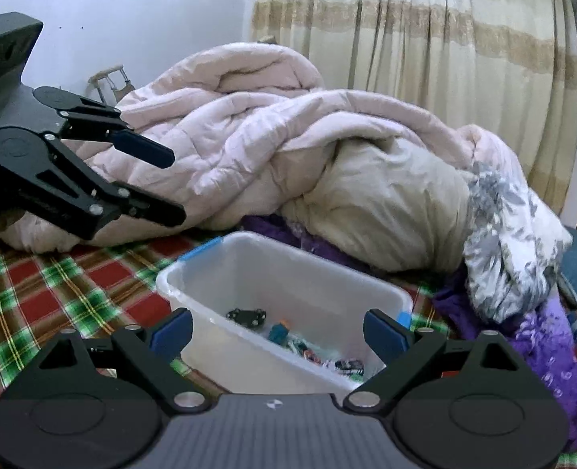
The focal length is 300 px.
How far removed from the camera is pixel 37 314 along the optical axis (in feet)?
1.222

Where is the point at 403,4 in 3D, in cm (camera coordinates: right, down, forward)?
(79.0, -155.1, 145.3)

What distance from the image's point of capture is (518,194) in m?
0.503

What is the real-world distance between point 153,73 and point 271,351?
1914mm

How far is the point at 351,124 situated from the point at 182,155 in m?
0.344

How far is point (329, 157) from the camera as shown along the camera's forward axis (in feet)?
1.976

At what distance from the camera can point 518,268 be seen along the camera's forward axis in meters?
0.409

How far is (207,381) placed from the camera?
35.0cm

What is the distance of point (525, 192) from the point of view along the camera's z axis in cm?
50.3

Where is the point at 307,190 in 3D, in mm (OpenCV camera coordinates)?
(41, -98, 655)

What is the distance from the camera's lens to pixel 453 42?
1.392m

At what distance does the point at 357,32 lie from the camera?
1.710 metres

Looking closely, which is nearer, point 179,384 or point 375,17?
point 179,384

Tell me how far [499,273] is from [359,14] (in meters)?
2.018

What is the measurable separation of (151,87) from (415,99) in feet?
5.342

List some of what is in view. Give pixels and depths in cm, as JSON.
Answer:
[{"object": "heaped pink quilt", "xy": [267, 134], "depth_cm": 58.6}, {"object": "translucent white plastic bin", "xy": [243, 270], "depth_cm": 46.1}, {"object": "floral cloth", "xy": [507, 246], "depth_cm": 45.2}]

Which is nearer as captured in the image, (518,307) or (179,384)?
(179,384)
